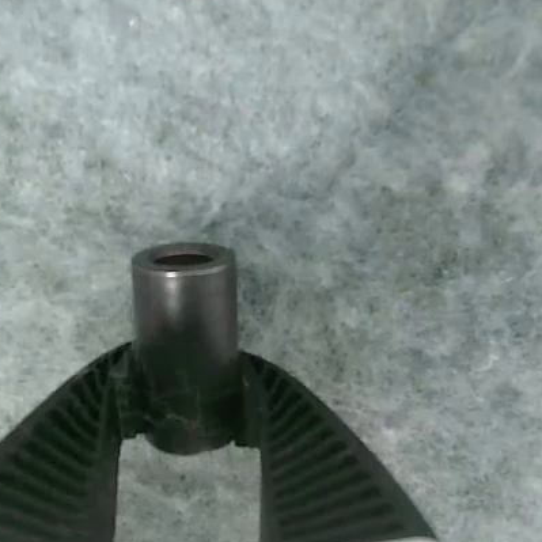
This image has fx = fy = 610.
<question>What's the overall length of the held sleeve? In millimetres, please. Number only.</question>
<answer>38</answer>
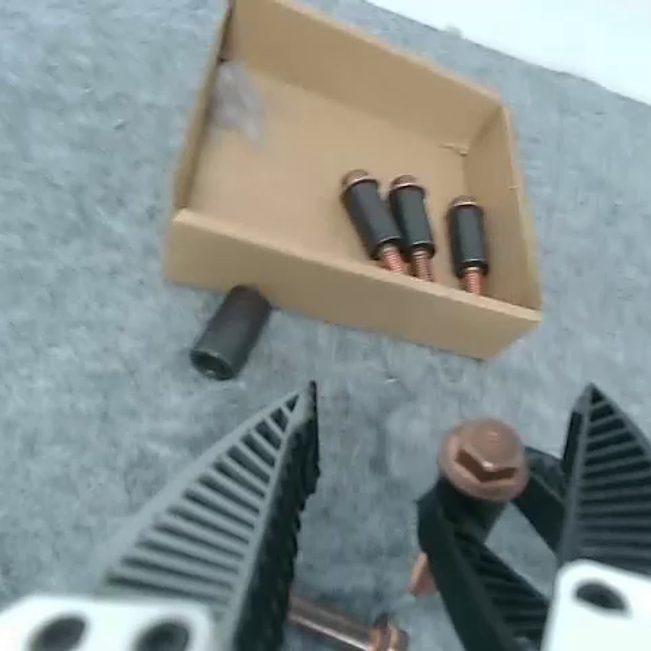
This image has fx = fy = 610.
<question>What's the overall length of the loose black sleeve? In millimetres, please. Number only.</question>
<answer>39</answer>
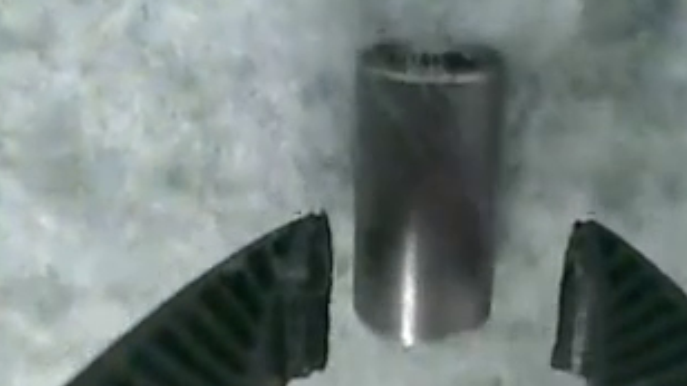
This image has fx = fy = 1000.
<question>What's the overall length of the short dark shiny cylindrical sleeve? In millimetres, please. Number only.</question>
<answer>36</answer>
